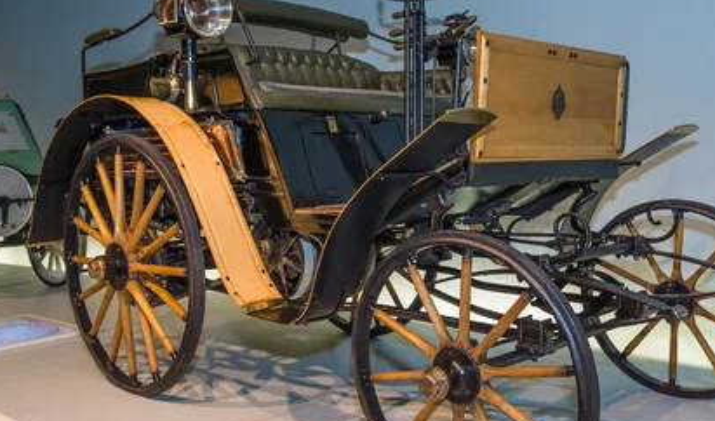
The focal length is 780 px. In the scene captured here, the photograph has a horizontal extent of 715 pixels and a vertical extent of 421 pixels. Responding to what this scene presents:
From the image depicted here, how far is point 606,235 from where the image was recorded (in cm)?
248

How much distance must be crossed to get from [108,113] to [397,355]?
1487 millimetres

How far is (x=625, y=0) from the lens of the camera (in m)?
3.26

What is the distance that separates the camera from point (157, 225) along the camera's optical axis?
286 centimetres

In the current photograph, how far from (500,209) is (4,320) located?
269 cm

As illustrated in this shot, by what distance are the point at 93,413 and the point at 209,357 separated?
72cm

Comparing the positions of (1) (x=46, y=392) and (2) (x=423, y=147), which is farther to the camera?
(1) (x=46, y=392)

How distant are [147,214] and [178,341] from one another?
3.67 feet

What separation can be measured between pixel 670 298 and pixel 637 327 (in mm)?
976

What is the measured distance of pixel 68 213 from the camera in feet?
9.67

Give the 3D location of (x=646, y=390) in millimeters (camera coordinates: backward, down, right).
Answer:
(-2723, 628, 1006)

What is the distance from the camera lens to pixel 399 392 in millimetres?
2718

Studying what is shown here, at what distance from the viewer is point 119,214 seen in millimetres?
2701

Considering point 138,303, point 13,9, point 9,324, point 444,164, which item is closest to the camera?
point 444,164

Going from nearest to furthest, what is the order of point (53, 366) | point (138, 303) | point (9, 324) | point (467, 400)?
point (467, 400)
point (138, 303)
point (53, 366)
point (9, 324)

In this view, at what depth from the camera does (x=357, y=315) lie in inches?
78.2

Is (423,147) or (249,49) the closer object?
(423,147)

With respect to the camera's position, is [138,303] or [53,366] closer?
[138,303]

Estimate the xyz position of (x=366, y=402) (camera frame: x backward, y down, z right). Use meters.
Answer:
(-2.01, 0.50, 0.02)

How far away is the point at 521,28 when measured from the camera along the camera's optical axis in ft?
11.7

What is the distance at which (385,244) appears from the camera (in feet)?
8.76

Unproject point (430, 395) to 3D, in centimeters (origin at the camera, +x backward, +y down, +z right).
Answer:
(-184, 44, 17)

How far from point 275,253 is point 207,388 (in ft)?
1.92
